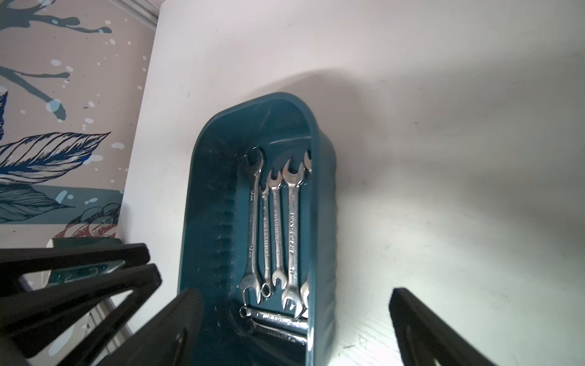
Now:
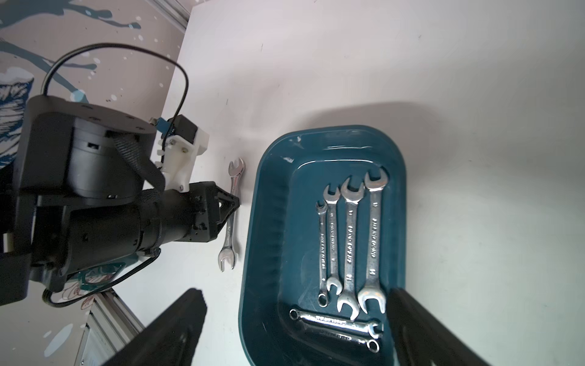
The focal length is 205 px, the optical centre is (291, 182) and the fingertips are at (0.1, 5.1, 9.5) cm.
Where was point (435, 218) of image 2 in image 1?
[377, 195]
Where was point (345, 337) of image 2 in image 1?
[290, 337]
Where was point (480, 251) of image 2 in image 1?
[427, 231]
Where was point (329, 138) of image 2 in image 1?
[259, 112]
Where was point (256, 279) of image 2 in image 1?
[200, 276]
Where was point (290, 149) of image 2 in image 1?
[227, 132]
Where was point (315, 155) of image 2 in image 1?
[260, 137]
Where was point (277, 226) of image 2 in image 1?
[224, 219]
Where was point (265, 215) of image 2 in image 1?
[207, 206]
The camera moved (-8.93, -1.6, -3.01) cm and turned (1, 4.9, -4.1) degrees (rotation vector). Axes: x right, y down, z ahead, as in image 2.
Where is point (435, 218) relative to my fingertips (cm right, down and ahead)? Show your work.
Match in image 1: (377, 195)
Lens distortion: small
Corrected for the turn = (377, 195) rotated by (-1, -4.9, 4.1) degrees = (356, 203)
Shift in x = 356 - 435 = -79 px
Pixels from centre = 356 - 291 = 65 px
Depth = (focal length * move right - pixels from centre * move ahead) / shift = (205 * (-8.93) - 65 * (-3.01)) / (-79) = (-1830.65 - (-195.65)) / (-79) = -1635 / (-79) = 20.7 cm
Right of the camera: about 14.6 cm
Down from the camera: about 3.4 cm
From the fingertips = (right, down, depth) - fingertips = (14.6, 3.4, 20.7) - (0.1, 5.1, 9.5) = (14.5, -1.7, 11.2) cm
Between the fingers? no
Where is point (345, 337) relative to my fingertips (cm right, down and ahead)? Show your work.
Match in image 1: (290, 337)
Lens distortion: small
Corrected for the turn = (290, 337) rotated by (-1, -4.9, 4.1) degrees = (261, 343)
Shift in x = 261 - 345 = -84 px
Pixels from centre = 261 - 291 = -30 px
Depth = (focal length * move right - pixels from centre * move ahead) / shift = (205 * (-8.93) - (-30) * (-3.01)) / (-84) = (-1830.65 - 90.3) / (-84) = -1920.95 / (-84) = 22.9 cm
Right of the camera: about 6.0 cm
Down from the camera: about 16.2 cm
From the fingertips = (right, down, depth) - fingertips = (6.0, 16.2, 22.9) - (0.1, 5.1, 9.5) = (5.9, 11.1, 13.4) cm
Between the fingers? no
